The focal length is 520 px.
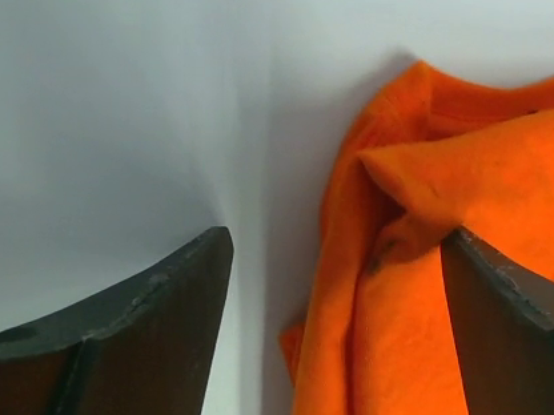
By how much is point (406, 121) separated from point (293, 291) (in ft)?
0.224

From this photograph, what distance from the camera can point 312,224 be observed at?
17.3cm

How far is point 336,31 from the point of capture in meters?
0.156

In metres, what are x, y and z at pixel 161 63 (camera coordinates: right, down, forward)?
(-0.029, -0.037, 0.136)

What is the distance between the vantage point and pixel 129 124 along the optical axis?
13.6cm

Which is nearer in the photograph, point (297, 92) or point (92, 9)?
point (92, 9)

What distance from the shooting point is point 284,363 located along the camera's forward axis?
0.184 meters

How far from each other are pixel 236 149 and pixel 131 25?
43mm

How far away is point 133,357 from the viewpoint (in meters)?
0.087

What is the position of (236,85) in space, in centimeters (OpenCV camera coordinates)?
(-1.1, -3.4, 14.7)

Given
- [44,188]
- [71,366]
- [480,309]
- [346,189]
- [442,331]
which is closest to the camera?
[71,366]

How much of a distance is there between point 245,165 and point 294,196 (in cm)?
2.1

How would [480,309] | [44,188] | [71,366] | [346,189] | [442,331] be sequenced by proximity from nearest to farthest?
[71,366], [480,309], [44,188], [346,189], [442,331]

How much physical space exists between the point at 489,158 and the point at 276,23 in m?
0.084

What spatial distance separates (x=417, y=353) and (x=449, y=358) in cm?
1.6

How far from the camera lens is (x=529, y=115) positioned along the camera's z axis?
197 mm

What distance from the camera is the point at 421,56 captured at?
175mm

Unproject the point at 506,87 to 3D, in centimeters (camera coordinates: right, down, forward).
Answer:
(9.3, -4.9, 20.0)

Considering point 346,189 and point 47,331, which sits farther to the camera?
point 346,189

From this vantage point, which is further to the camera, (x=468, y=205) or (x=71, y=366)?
(x=468, y=205)

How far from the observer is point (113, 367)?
80 mm

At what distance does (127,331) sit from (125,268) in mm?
66

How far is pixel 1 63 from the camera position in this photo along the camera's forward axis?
0.120 m
